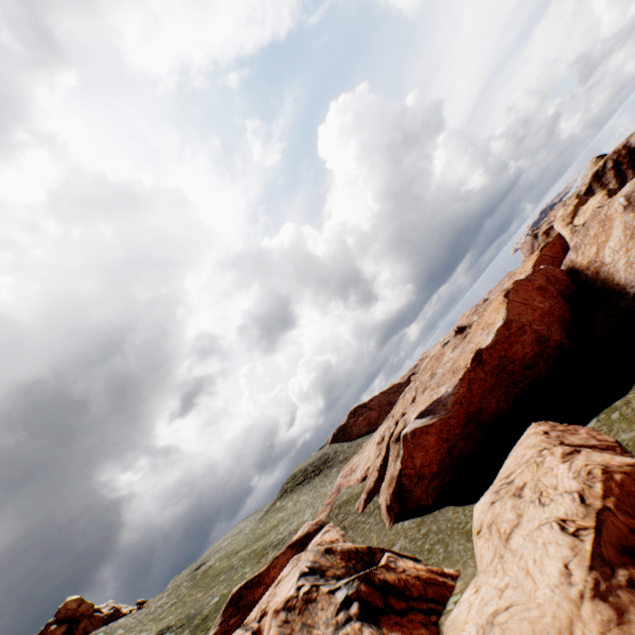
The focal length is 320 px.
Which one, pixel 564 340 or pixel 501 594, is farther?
pixel 564 340

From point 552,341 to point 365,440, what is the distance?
4250 cm

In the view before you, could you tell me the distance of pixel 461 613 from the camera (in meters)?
12.8

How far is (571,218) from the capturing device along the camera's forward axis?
5716 cm

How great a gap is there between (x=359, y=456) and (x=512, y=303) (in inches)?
1290

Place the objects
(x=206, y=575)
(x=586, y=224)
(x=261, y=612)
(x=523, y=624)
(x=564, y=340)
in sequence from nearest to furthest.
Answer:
(x=523, y=624) → (x=261, y=612) → (x=564, y=340) → (x=586, y=224) → (x=206, y=575)

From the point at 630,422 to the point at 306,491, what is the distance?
50.6 metres

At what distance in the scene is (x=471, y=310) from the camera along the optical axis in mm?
73375

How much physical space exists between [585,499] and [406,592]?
951 cm

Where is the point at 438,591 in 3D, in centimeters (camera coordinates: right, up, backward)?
(613, -1396, -1616)

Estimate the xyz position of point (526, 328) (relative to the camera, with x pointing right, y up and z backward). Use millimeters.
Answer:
(21235, -1160, -32281)

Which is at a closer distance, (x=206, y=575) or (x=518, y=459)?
(x=518, y=459)

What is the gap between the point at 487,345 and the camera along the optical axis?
31.6 meters

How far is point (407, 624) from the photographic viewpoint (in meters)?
13.9

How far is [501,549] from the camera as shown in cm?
1416

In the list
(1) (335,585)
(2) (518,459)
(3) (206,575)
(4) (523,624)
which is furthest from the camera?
(3) (206,575)

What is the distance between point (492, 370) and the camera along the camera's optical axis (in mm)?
31594

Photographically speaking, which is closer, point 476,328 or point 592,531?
point 592,531

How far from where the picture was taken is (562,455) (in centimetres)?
1559

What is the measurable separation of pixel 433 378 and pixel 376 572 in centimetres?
2825

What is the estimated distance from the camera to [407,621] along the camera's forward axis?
14.0m

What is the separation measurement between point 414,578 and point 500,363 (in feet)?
72.2

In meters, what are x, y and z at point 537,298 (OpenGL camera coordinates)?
(25.05, 2.21, -36.19)
